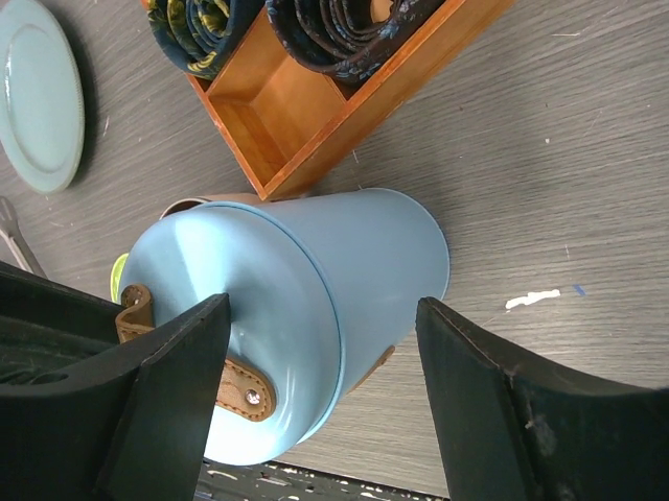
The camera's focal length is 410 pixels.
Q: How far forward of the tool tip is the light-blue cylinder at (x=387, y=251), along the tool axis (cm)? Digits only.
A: 4.8
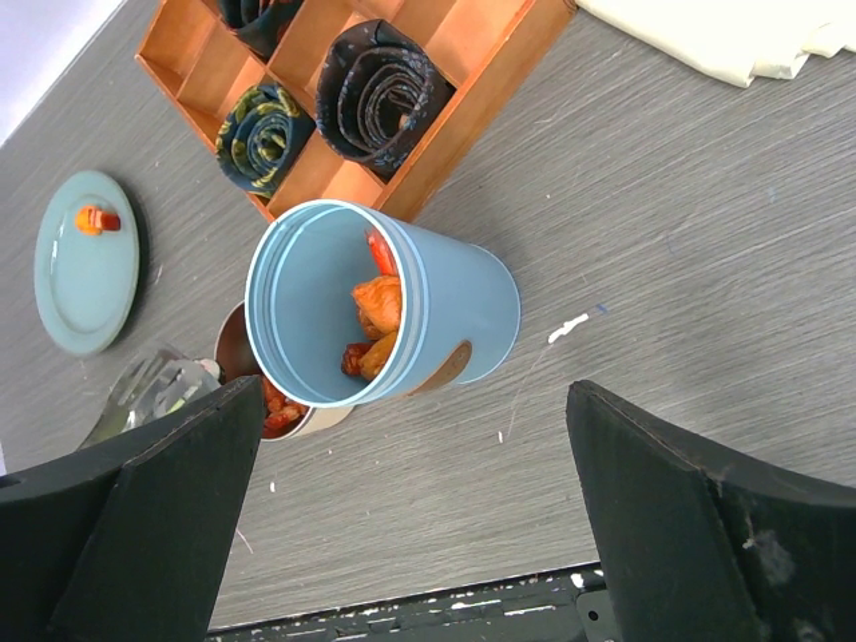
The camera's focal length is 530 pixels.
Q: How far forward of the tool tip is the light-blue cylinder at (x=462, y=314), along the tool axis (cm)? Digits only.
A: 10.8
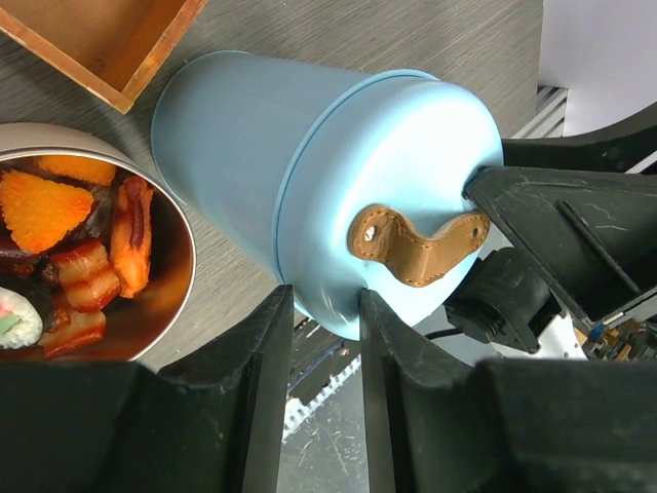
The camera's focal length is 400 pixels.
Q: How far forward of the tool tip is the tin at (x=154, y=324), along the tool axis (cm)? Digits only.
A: 2.4
